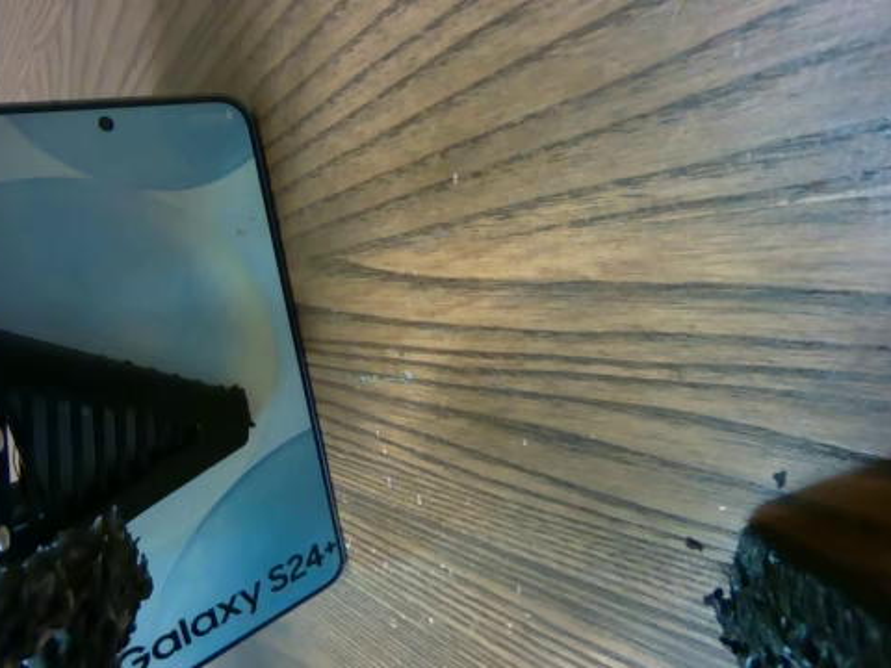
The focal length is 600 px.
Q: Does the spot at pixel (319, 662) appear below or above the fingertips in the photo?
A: below
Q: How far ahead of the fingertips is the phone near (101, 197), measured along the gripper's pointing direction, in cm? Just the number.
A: 7.2
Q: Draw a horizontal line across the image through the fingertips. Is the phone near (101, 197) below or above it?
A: above
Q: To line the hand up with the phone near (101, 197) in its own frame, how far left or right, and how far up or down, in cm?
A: left by 8.3, up by 4.1
